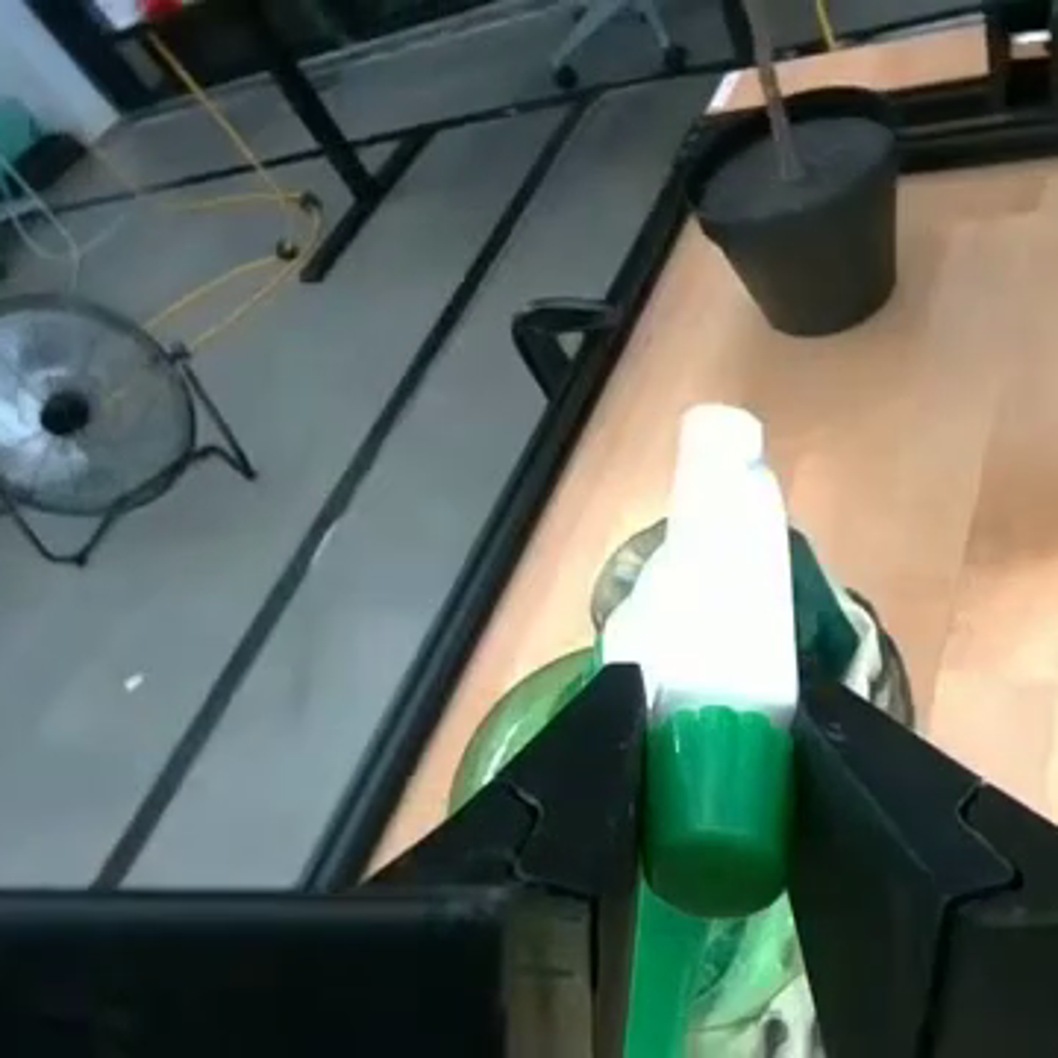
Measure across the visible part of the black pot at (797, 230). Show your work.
Physical size ≈ 9.3 cm
Opposite edges: (723, 249), (893, 183)
Apparent size = √((893 − 723)² + (249 − 183)²) = 182 px
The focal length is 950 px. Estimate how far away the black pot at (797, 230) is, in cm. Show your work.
Distance from the camera = focal length × physical size ÷ apparent size = 950 × 9.3 ÷ 182 = 48.5 cm
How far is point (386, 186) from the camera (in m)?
2.927
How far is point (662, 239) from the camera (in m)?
0.667
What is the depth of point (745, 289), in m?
0.616
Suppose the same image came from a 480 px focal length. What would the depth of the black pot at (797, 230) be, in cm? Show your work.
Distance from the camera = focal length × physical size ÷ apparent size = 480 × 9.3 ÷ 182 = 24.5 cm
